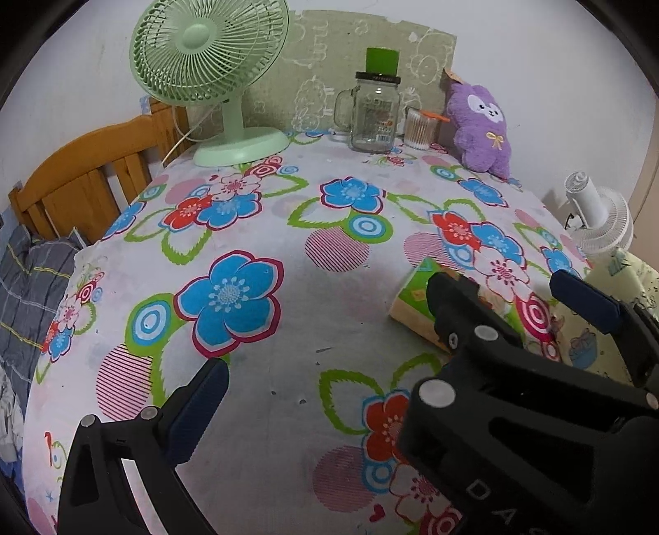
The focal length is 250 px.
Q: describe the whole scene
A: A table covered in a white cloth with blue, red and pink flowers fills most of the view, with black gripper parts in the foreground. Along the back are a light green fan, a handled glass jar with a green block on top, a small container of thin sticks and a purple plush toy. A wooden chair-like backrest and plaid fabric are on the left, and a white fan is on the right.
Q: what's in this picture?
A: A black gripper reaches over a table with a flowery cloth, which has a green fan, a glass mug-style jar and a purple plush toy near the back.
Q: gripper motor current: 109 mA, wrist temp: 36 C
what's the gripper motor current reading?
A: 109 mA
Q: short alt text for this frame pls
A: Robot gripper over a floral-covered table
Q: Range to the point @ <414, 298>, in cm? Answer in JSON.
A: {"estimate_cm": 15.1}
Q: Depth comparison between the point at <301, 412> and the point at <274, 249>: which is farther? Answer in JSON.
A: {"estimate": "point at <274, 249>"}
